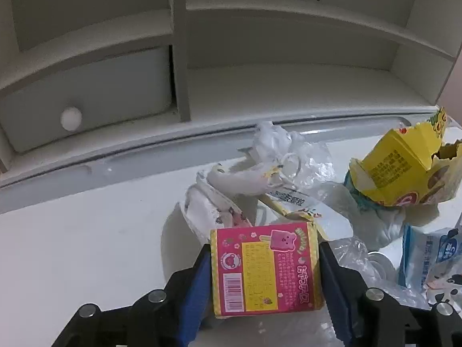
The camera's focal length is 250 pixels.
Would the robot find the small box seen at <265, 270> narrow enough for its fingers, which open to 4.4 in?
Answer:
yep
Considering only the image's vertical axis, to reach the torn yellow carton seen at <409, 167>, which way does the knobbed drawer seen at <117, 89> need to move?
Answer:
down
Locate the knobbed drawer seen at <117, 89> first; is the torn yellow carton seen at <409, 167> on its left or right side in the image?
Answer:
right
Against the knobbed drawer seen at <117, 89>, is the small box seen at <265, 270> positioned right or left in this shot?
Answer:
right
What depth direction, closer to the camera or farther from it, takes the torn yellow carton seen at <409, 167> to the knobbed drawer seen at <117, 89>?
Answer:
farther
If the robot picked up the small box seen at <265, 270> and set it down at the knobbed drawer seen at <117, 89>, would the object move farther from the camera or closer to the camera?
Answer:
farther
